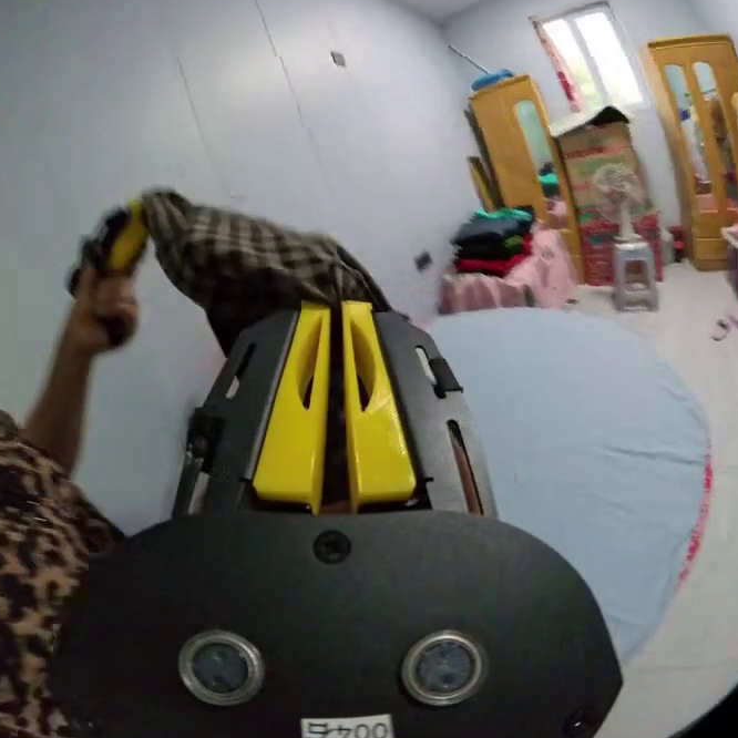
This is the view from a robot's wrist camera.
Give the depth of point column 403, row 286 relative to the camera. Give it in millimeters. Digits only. 1747
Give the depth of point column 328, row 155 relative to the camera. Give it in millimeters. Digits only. 1237
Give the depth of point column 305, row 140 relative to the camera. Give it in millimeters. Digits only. 1129
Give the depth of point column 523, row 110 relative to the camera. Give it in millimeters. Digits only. 1815
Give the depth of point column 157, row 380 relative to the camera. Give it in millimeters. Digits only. 936
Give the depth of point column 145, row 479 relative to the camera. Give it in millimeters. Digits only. 952
